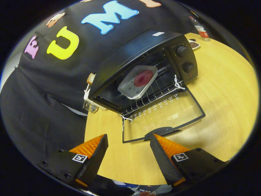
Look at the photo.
From this vantage point, how far off is the toaster oven seen at (144,68)?
Answer:
35.4cm
What's the camera's distance to the spot at (178,141)?
Answer:
19.0cm
Need depth of the pale tray seen at (132,87) from the camera.
Answer:
33.4cm
